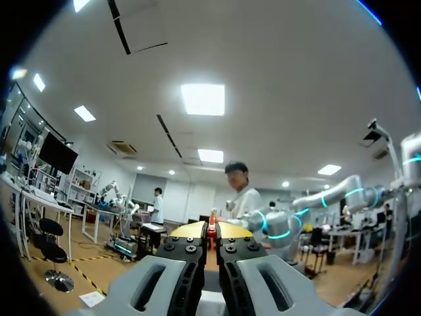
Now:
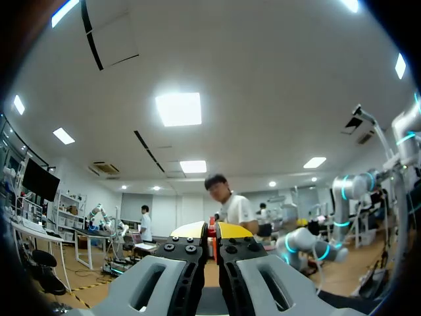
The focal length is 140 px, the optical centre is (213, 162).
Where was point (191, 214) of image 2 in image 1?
[201, 202]
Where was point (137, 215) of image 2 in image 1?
[149, 196]
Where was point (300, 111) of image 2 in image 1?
[321, 116]
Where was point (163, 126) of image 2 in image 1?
[186, 113]
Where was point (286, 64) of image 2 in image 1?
[311, 68]
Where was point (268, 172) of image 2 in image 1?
[284, 172]
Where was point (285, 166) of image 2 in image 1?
[300, 168]
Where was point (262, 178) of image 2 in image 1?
[277, 177]
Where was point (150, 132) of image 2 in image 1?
[172, 118]
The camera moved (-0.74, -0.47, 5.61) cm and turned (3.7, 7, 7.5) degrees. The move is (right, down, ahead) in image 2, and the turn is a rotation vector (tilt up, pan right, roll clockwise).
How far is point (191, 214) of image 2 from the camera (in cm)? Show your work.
In image 1: (201, 202)
Lens distortion: small
With the camera's turn undone = (201, 202) rotated by (-3.7, -7, -7.5) degrees = (189, 215)
Shift in x = 189 - 191 = -2 px, too small to triangulate
Depth: about 486.6 cm
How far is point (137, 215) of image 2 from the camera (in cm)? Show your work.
In image 1: (149, 196)
Lens distortion: too large to triangulate
Depth: about 482.1 cm
